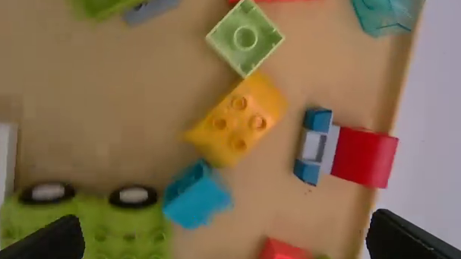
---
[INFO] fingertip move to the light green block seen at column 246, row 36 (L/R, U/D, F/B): Right by 0.5in, up by 1.7in, forward by 3.9in
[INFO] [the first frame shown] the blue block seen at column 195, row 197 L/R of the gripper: Left
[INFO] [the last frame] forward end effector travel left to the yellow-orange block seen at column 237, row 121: 3.4in
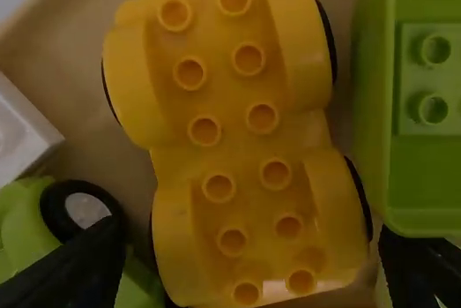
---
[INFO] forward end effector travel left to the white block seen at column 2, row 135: 0.8in
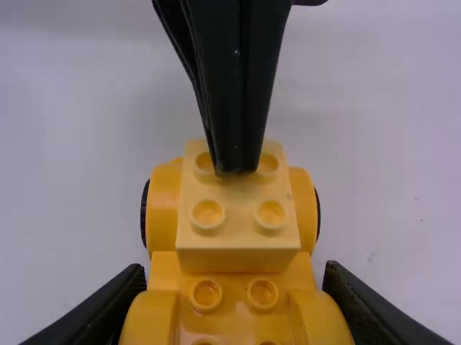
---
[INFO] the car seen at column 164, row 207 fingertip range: 1.3in
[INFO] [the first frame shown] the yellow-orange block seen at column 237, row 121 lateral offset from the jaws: Right by 0.3in
